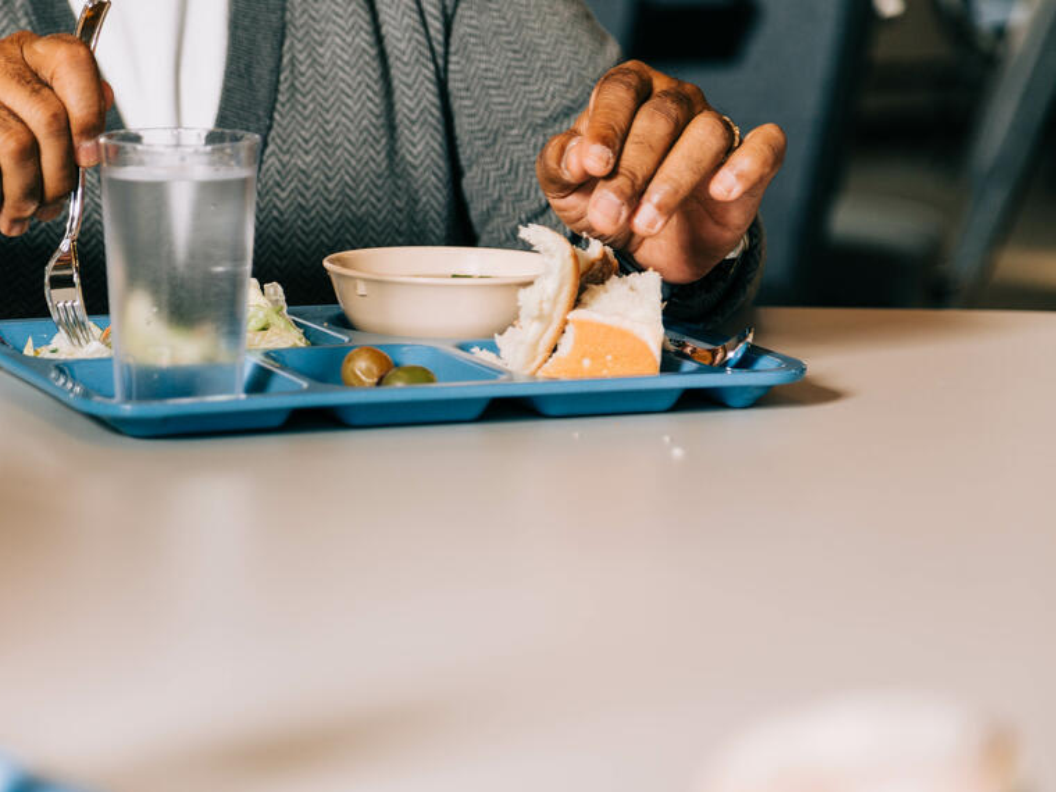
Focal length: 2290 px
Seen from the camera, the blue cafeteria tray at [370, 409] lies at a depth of 0.956m.
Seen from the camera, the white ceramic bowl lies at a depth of 1.114m.
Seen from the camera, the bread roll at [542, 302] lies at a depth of 1.027m.
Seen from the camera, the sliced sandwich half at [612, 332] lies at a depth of 1.003m.
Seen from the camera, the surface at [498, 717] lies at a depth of 0.680m.
